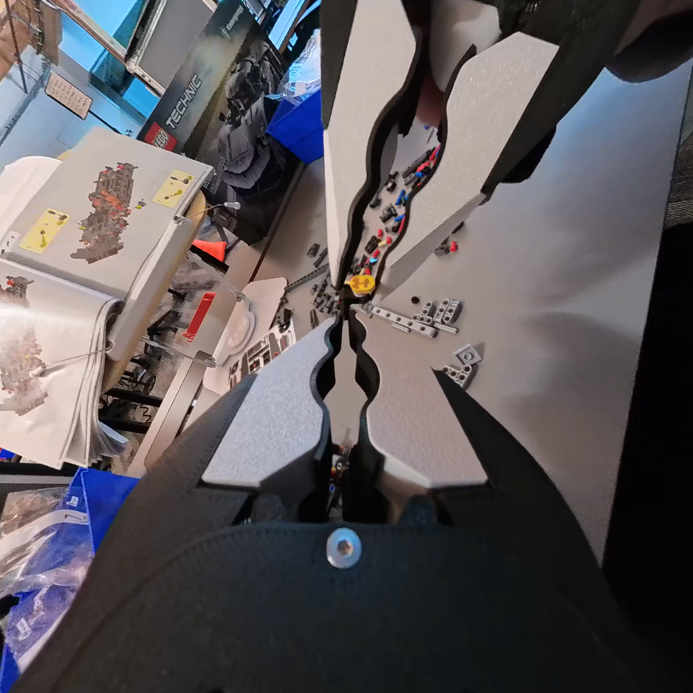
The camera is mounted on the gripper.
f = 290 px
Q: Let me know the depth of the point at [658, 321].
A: The point at [658, 321] sits about 0.18 meters away.
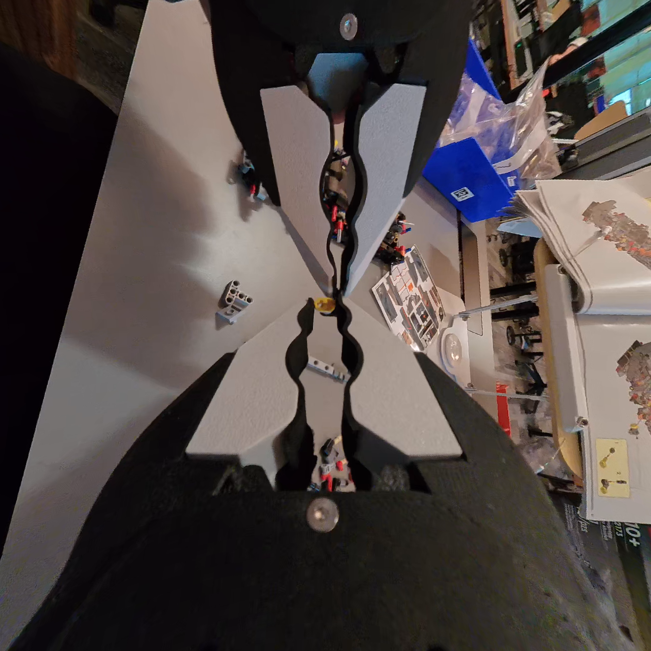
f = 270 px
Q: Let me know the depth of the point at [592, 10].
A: The point at [592, 10] sits about 4.47 meters away.
